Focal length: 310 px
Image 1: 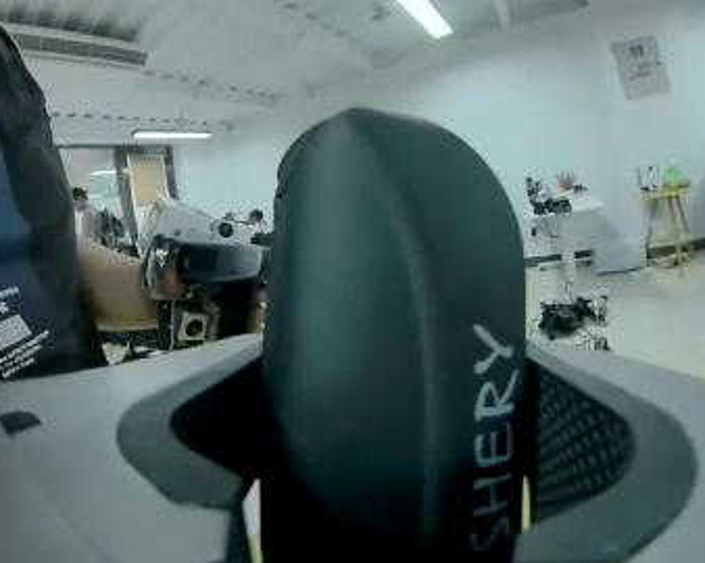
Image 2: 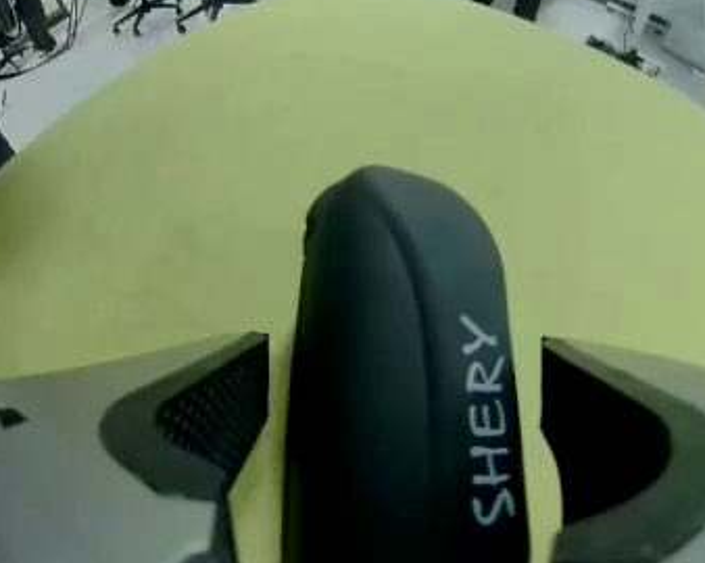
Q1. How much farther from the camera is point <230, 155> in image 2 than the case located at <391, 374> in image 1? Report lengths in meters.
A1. 0.10 m

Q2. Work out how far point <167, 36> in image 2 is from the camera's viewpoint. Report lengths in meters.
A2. 1.53 m

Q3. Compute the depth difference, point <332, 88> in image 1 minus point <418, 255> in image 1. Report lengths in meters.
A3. 3.71 m

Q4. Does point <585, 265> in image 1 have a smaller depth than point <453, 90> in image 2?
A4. no

